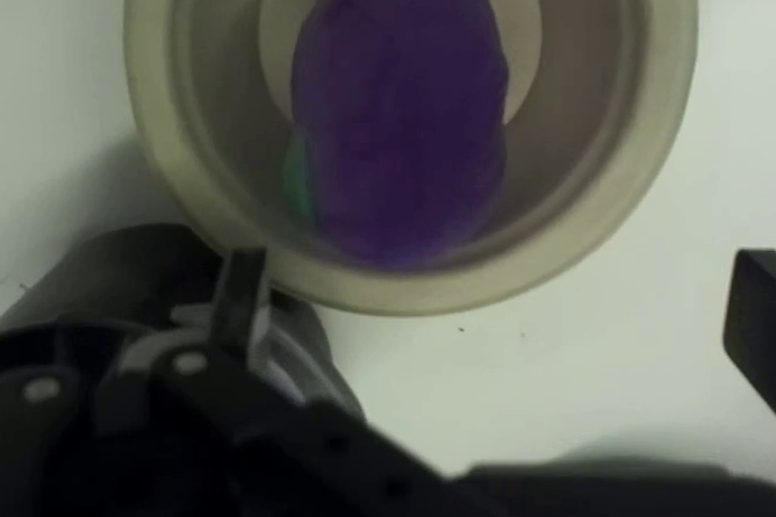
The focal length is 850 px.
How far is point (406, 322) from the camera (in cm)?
29.6
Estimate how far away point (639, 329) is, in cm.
29.4
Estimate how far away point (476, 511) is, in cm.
8.0
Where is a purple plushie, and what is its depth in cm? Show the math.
Location: (401, 63)
Edge pixels: (297, 126), (506, 85)
Size in the image = sqrt((506 - 297)**2 + (126 - 85)**2) = 213 px
True size ~ 5.2 cm
Depth = focal length * true size / size in the image = 850 * 5.2 / 213 = 20.8 cm
